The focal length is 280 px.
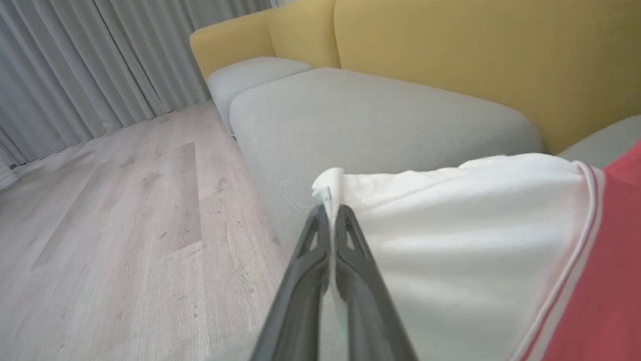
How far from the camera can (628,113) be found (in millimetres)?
530

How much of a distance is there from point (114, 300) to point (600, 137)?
1257mm

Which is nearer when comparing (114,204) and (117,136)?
(114,204)

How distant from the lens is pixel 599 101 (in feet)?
1.688

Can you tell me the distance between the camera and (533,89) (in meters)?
0.590

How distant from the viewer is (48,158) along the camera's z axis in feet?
8.691

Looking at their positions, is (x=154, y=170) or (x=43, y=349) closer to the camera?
(x=43, y=349)

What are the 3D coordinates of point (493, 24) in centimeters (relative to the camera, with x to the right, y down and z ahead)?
(39.3, -35.6, 62.7)

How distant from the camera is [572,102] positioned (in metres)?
0.538

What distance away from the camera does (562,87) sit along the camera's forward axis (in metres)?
0.540

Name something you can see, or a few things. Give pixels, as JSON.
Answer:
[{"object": "white sleeve", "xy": [451, 230]}]

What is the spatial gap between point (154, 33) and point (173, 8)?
29.7 centimetres

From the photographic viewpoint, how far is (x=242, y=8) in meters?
2.986

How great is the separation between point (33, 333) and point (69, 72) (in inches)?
108.48

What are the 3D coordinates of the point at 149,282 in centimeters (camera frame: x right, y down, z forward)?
(-54.6, 32.6, 89.6)

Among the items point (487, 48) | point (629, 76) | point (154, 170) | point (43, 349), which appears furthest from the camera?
point (154, 170)

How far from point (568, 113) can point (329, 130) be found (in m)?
0.500

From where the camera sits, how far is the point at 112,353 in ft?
2.305
